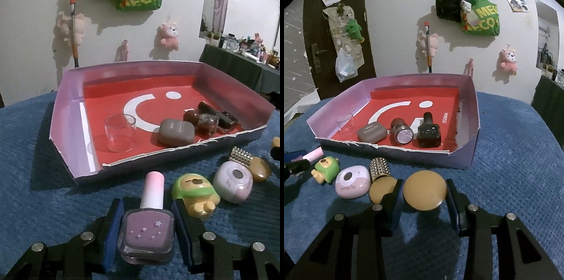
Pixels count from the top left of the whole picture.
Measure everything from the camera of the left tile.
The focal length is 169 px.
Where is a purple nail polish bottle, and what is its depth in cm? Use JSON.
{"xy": [147, 233], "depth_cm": 9.6}
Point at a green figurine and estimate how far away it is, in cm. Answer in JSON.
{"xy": [194, 197], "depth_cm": 13.6}
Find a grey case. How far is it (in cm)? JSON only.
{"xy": [176, 131], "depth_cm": 21.4}
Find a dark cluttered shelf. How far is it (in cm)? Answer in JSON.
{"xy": [252, 68], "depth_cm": 90.2}
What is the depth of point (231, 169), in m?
0.17
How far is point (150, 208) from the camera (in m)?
0.11
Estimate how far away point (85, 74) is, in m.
0.28
